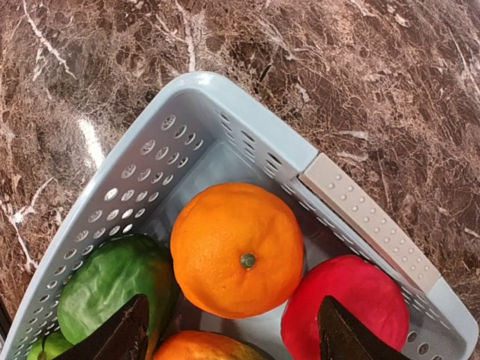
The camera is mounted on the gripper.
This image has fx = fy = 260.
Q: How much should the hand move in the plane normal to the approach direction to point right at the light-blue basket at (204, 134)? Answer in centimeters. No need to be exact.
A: 2 centimeters to the left, 5 centimeters up
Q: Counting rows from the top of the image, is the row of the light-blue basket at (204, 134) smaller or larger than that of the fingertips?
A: smaller
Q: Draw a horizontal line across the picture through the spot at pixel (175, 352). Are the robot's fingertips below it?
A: no
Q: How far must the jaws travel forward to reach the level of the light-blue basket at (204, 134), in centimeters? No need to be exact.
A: around 9 centimeters
